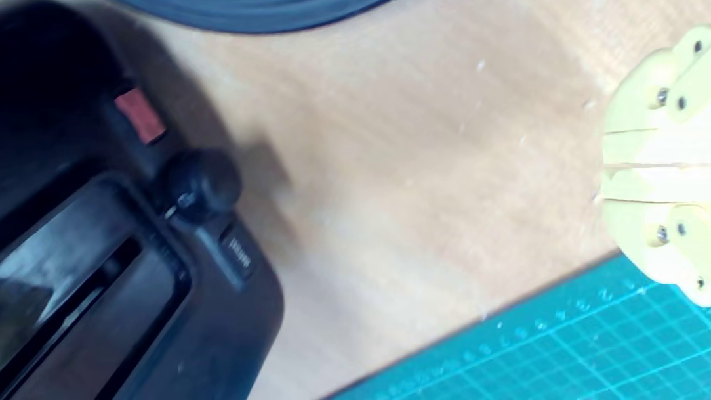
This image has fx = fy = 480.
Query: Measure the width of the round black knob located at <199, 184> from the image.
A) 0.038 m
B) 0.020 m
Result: A)
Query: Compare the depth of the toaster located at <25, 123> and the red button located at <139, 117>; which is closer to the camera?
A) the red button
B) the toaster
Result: B)
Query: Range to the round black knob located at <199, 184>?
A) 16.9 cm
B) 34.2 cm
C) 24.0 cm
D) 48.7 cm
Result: C)
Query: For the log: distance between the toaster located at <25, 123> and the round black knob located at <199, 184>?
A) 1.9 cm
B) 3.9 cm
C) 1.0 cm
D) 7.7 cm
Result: D)
